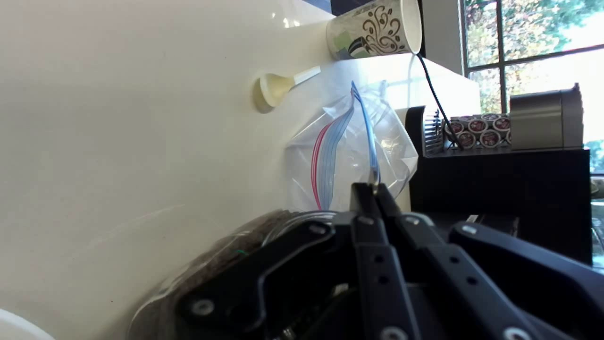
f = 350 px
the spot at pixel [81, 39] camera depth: 9 in.
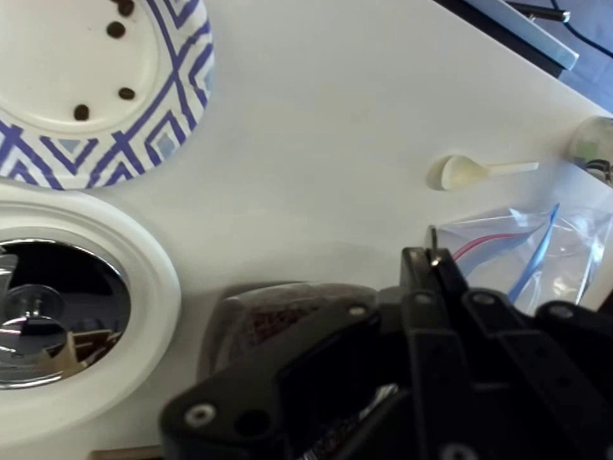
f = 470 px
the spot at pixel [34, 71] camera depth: 11 in.
